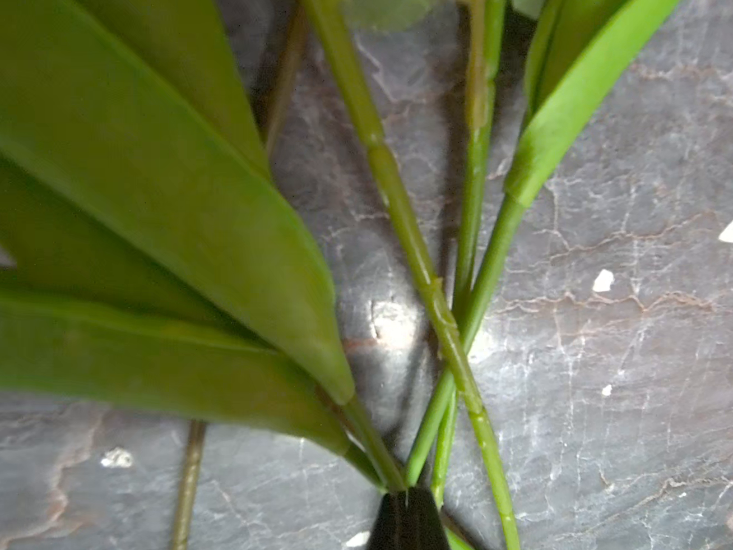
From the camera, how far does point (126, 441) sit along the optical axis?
10.1cm

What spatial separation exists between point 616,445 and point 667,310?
0.057 meters

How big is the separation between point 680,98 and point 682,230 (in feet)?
0.122

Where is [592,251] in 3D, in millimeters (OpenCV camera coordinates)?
(67, -6, 105)

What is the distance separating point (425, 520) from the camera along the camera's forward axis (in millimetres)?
77

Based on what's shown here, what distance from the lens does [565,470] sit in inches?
5.44

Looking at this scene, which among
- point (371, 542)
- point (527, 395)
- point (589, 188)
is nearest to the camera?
point (371, 542)

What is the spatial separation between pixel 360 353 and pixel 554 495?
4.28 inches

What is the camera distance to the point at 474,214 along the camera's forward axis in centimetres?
8.9

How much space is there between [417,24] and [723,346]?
15.5 cm

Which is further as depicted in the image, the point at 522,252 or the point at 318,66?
the point at 522,252

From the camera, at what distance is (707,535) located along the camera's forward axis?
0.597 ft

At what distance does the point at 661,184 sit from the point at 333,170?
0.093 m

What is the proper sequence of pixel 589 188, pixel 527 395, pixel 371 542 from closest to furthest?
pixel 371 542
pixel 589 188
pixel 527 395

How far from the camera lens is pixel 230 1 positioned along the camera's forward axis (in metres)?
0.074

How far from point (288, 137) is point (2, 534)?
4.73 inches

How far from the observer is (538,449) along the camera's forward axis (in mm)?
131

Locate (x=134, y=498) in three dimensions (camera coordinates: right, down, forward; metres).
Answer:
(-0.062, 0.057, 0.108)

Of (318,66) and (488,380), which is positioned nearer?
(318,66)

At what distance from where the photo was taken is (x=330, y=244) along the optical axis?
3.60 inches

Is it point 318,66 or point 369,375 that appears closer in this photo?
point 318,66

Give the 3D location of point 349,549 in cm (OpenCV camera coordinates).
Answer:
(-0.6, 9.2, 13.1)

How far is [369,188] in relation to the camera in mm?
88
